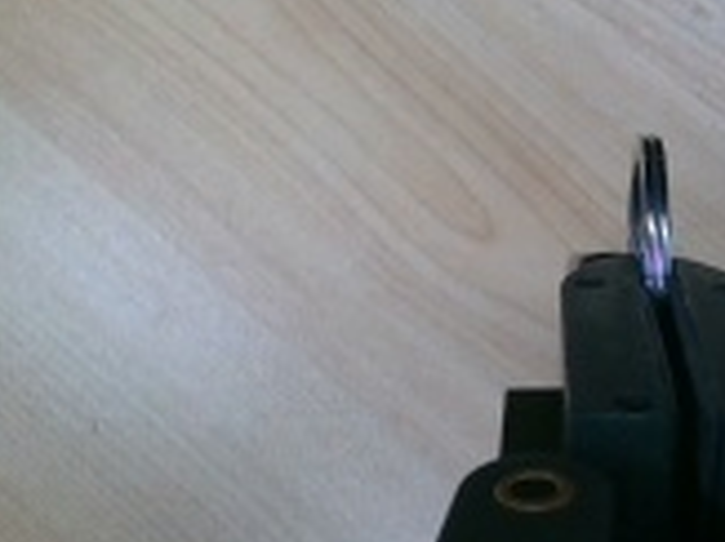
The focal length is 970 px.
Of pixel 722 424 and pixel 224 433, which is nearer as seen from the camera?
pixel 722 424

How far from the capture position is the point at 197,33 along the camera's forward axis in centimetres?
21.3

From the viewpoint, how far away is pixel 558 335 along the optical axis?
0.617 feet

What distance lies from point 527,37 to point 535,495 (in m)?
0.139

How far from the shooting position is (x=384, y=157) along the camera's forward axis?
20.1 centimetres

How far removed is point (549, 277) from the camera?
18.9cm

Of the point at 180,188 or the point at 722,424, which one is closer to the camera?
the point at 722,424

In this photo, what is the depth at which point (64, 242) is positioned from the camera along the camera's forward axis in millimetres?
218

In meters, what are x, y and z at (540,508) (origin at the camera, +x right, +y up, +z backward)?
(0.013, -0.018, -0.070)

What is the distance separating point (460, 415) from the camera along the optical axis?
0.630ft

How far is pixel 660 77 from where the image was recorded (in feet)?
0.611

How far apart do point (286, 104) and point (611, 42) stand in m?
0.067

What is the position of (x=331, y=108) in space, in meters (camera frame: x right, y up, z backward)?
(-0.005, 0.033, -0.204)

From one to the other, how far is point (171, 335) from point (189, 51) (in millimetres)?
59

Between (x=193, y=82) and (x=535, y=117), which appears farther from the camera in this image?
(x=193, y=82)

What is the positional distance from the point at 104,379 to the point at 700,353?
0.152 meters

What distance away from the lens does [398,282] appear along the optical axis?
198 mm

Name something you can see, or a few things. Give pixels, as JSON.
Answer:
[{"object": "small metal ring", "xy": [651, 193]}]
